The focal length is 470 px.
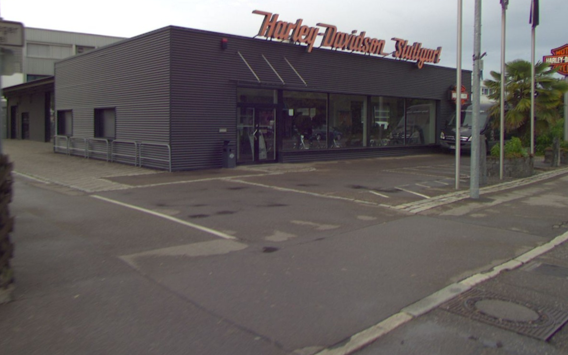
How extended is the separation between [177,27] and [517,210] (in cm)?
1002

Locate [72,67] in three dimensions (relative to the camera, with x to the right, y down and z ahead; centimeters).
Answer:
(-948, -473, 1999)

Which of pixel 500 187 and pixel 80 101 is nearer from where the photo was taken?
pixel 500 187

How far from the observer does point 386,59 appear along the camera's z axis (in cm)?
2167

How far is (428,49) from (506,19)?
9.44m

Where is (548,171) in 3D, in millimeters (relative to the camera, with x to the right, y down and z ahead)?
(8728, -258, 17242)

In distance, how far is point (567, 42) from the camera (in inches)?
919

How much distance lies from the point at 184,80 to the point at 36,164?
21.9 ft

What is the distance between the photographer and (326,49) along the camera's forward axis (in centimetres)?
1879

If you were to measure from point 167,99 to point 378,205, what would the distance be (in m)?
8.00

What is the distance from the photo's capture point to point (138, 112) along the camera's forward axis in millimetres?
15559

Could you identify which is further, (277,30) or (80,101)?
(80,101)

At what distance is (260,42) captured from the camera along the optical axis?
1636cm

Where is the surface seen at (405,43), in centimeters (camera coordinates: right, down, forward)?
(555, -593, 2231)

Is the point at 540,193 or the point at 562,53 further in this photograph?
the point at 562,53

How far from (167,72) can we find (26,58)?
3852cm

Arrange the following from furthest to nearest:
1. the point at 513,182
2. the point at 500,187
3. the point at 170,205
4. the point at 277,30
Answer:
the point at 277,30 > the point at 513,182 > the point at 500,187 > the point at 170,205

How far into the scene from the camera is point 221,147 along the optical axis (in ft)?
51.0

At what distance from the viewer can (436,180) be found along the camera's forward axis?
1349 centimetres

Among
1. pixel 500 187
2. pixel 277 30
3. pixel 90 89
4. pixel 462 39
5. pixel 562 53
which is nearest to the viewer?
pixel 462 39

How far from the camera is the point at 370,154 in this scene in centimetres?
2138

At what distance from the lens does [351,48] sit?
19638 millimetres

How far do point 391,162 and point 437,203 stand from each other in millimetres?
9574
